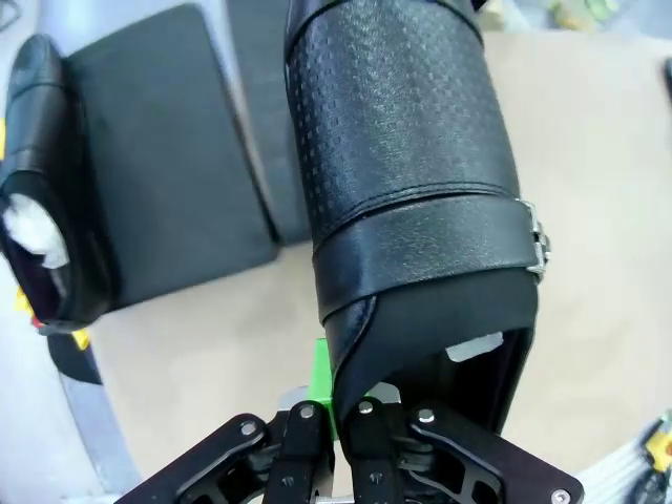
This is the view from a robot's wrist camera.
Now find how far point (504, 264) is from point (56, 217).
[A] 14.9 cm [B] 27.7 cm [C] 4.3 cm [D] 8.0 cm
B
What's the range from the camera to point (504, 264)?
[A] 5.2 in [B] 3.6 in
B
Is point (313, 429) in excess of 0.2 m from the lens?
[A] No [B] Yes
A
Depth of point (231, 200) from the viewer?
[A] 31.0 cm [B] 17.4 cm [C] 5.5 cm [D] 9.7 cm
A
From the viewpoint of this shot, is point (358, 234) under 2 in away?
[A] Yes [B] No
B
